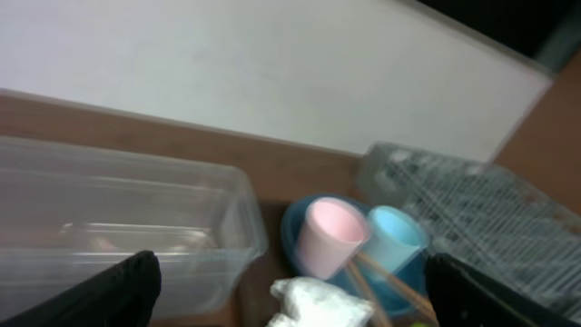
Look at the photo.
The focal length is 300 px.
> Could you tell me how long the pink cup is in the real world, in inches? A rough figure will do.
~4 in.
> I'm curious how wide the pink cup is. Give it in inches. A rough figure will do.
~3 in.
